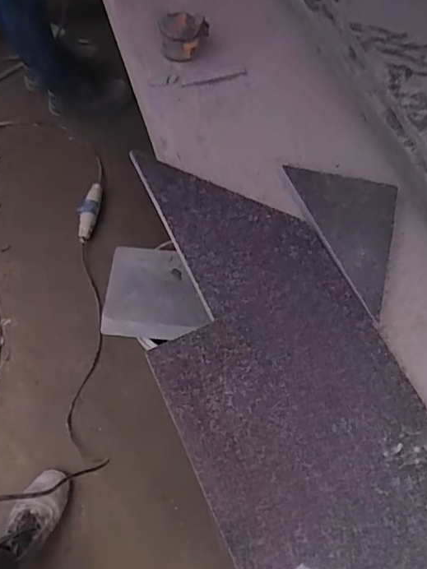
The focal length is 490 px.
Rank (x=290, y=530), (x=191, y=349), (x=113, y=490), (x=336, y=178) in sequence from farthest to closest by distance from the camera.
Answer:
1. (x=113, y=490)
2. (x=336, y=178)
3. (x=191, y=349)
4. (x=290, y=530)

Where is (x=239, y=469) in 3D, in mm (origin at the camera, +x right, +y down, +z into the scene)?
(27, 196, 503)

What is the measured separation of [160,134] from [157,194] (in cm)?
14.6

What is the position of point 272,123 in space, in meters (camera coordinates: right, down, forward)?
(0.087, -0.234, 0.734)

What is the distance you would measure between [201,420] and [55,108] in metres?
1.655

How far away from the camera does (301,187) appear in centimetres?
67.3

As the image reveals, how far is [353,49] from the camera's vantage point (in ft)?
2.333

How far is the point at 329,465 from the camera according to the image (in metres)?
0.499

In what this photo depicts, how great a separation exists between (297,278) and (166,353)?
186 millimetres

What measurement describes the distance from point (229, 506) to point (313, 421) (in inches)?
5.01

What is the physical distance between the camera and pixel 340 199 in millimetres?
670

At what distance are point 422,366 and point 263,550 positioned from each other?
0.937 feet

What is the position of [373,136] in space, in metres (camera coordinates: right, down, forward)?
(0.220, -0.200, 0.682)

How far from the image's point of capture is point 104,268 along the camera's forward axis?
5.217 ft

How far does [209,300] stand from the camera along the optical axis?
0.601 meters

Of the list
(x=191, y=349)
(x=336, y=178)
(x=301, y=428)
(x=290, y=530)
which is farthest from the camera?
(x=336, y=178)

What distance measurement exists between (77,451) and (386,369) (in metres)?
0.991

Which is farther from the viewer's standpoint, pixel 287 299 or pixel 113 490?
pixel 113 490

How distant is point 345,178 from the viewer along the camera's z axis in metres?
0.689

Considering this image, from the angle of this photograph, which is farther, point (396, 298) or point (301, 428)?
point (396, 298)

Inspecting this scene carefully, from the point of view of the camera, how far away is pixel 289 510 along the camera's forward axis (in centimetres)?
48.0

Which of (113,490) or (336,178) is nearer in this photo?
(336,178)

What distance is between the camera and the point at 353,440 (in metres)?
0.511
